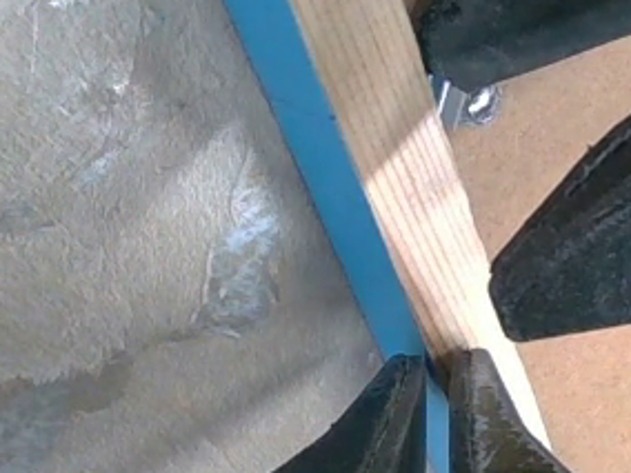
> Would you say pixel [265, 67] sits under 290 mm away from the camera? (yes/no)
Yes.
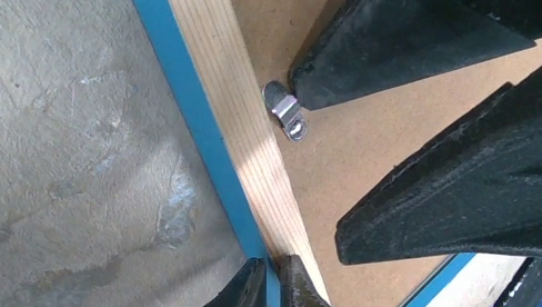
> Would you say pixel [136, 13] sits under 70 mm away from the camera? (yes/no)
No.
